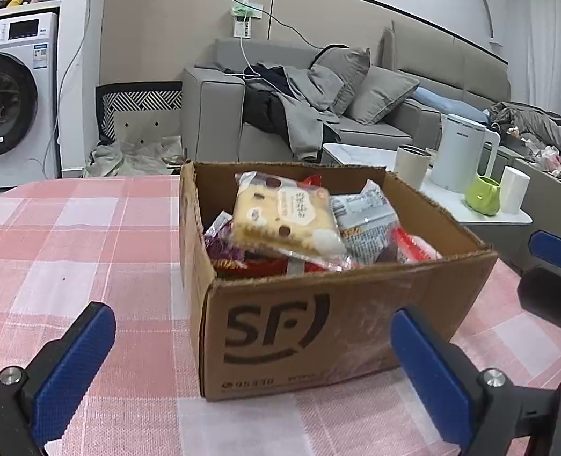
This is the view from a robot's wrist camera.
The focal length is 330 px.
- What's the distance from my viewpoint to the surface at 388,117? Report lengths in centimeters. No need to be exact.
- The camera is 209 centimeters from the surface at 388,117.
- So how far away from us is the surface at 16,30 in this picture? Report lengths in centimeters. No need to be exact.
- The surface at 16,30 sits about 111 centimeters away.
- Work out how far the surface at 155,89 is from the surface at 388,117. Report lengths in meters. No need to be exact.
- About 1.62 meters apart.
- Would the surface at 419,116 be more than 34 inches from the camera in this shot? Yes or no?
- Yes.
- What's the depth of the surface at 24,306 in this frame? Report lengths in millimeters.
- It's 247 millimeters away.
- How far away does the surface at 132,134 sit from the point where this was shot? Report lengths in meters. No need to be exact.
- That's 2.11 meters.
